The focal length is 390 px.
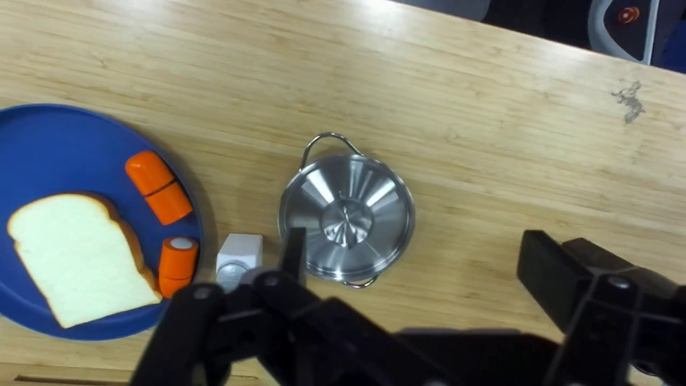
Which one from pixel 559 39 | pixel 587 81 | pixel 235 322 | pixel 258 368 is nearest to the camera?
pixel 235 322

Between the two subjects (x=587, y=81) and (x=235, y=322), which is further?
(x=587, y=81)

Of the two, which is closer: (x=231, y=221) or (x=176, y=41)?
(x=176, y=41)

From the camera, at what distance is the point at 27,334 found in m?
0.431

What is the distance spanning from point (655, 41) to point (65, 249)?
1138 mm

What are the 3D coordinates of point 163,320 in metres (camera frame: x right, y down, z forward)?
(-0.044, 0.031, 0.096)

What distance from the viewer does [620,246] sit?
1.439ft

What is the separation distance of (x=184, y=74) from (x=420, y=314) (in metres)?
0.354

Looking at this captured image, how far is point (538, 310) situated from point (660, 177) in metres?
0.191

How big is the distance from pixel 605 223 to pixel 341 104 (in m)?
0.315

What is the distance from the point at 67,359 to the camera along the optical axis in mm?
445

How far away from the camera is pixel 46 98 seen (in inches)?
13.68

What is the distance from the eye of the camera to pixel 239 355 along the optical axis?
11.5 centimetres

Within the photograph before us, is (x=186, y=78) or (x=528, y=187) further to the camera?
(x=528, y=187)

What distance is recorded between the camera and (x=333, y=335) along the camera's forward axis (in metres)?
0.085

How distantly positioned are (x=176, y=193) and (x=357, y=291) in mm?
216

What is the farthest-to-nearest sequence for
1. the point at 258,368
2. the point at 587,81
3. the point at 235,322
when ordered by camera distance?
the point at 258,368 → the point at 587,81 → the point at 235,322

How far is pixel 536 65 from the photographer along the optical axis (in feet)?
1.198

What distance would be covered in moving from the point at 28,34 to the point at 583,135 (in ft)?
1.679

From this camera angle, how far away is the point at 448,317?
0.459 meters

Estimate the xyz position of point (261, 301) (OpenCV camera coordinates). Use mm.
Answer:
(-23, 29, 109)

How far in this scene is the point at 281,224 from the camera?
1.136 ft

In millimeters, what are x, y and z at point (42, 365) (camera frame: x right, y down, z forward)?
(-340, 193, 444)
